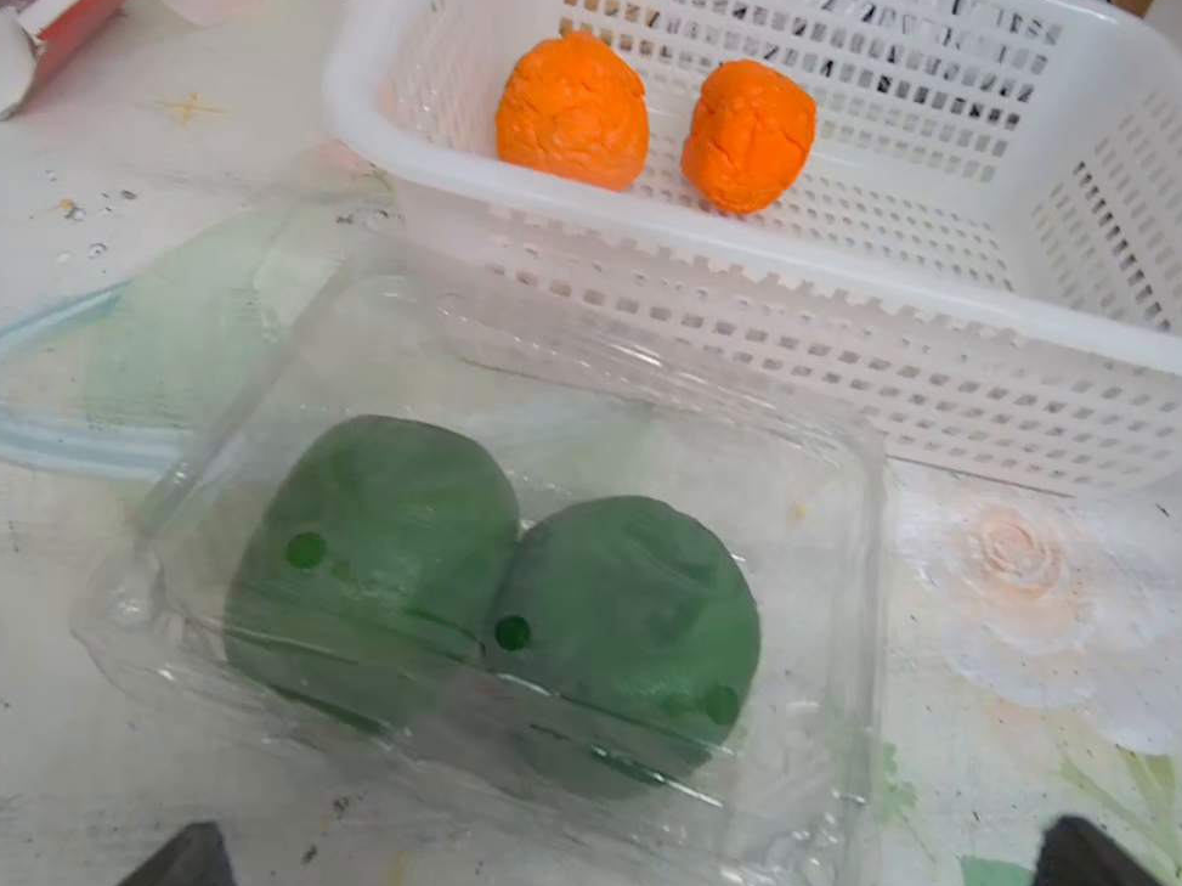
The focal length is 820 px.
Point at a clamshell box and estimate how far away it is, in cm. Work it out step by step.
Location: (804, 588)
Endpoints: (195, 443), (876, 695)
Apparent span = sqrt((876 - 195)**2 + (695 - 443)**2) = 726 px
True span ~ 22.5 cm
Distance = focal length * true span / apparent span = 820 * 22.5 / 726 = 25.4 cm
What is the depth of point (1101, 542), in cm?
31.8
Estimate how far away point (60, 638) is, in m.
0.21
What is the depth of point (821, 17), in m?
0.41
